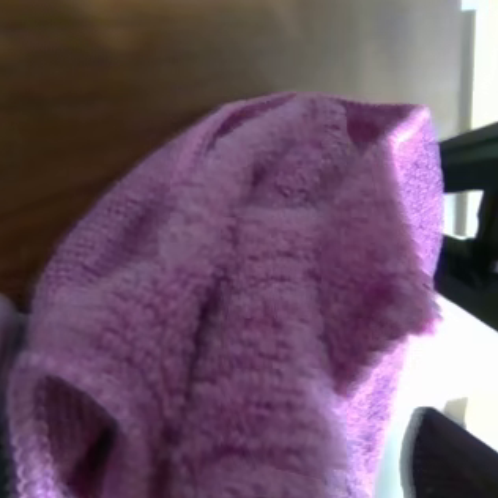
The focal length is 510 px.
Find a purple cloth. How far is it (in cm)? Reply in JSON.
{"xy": [237, 293], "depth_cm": 8.3}
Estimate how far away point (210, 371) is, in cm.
7.6
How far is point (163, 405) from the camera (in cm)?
7.3
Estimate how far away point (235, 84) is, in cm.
15.3
